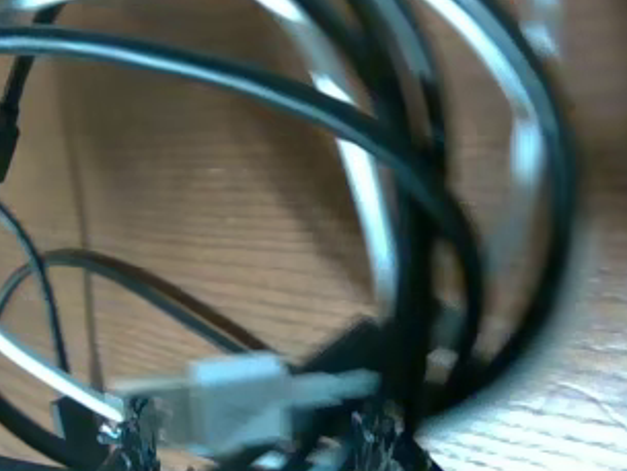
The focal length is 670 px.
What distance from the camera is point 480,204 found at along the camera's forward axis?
167mm

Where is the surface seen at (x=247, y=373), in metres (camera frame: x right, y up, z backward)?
(-0.011, -0.023, -0.111)

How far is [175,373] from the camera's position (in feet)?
0.74

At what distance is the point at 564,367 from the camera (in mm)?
155

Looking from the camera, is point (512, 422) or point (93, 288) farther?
point (93, 288)

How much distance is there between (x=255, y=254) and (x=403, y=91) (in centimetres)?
9.2

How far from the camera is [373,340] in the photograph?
0.12 metres

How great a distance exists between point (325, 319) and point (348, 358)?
72 mm

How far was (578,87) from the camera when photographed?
15.5 centimetres

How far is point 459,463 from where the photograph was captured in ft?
0.55

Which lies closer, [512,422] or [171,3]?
[512,422]

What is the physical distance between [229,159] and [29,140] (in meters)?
0.12

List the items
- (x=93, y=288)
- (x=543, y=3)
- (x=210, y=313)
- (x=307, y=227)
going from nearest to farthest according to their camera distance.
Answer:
(x=543, y=3) < (x=307, y=227) < (x=210, y=313) < (x=93, y=288)

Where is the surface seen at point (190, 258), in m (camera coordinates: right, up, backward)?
(-0.042, -0.008, -0.223)

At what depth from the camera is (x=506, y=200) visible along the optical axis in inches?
6.42

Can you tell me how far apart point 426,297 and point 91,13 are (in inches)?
7.82

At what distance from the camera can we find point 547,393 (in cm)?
15.7

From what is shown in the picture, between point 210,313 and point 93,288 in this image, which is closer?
point 210,313

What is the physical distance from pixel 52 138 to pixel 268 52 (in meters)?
0.12

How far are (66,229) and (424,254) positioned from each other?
0.610 ft

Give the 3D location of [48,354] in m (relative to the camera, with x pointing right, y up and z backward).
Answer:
(-0.112, -0.050, -0.270)

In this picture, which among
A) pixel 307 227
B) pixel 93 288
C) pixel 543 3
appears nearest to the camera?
pixel 543 3

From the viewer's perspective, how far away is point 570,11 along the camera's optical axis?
156mm
